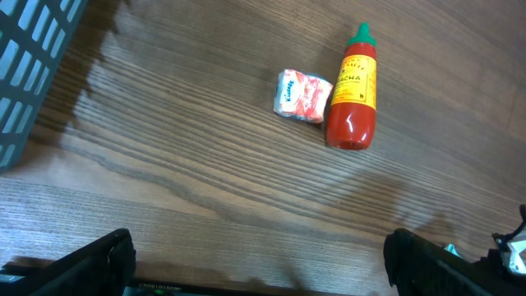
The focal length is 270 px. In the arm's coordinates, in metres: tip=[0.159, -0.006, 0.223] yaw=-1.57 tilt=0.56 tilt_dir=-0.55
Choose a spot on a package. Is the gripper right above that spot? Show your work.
Package: at (304, 90)
Where the gripper would land: (200, 178)
Offset right in the picture ≈ 0.123 m
Offset up in the picture ≈ 0.111 m
Picture right, in the arm's axes = (cos(yaw), sin(yaw)) = (cos(-1.57), sin(-1.57)) = (0.001, -1.000)
Picture up, in the arm's axes = (-sin(yaw), cos(yaw)) = (1.000, 0.001)
Move = offset right × picture right + offset up × picture up = 0.123 × (0.001, -1.000) + 0.111 × (1.000, 0.001) = (0.111, -0.123) m
New position = tip + move = (0.159, -0.006) + (0.111, -0.123) = (0.270, -0.129) m
Distance to move = √(0.111² + (-0.123)²) = 0.166 m
Lined up (within 0.02 m)? 0.166 ≥ 0.02, so no
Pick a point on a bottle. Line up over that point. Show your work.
Bottle: at (351, 120)
Where the gripper would land: (200, 178)
Offset right in the picture ≈ 0.179 m
Offset up in the picture ≈ 0.074 m
Picture right, in the arm's axes = (cos(yaw), sin(yaw)) = (cos(-1.57), sin(-1.57)) = (0.001, -1.000)
Picture up, in the arm's axes = (-sin(yaw), cos(yaw)) = (1.000, 0.001)
Move = offset right × picture right + offset up × picture up = 0.179 × (0.001, -1.000) + 0.074 × (1.000, 0.001) = (0.074, -0.179) m
New position = tip + move = (0.159, -0.006) + (0.074, -0.179) = (0.233, -0.185) m
Distance to move = √(0.074² + (-0.179)²) = 0.194 m
Lined up already (within 0.02 m)? 0.194 ≥ 0.02, so no
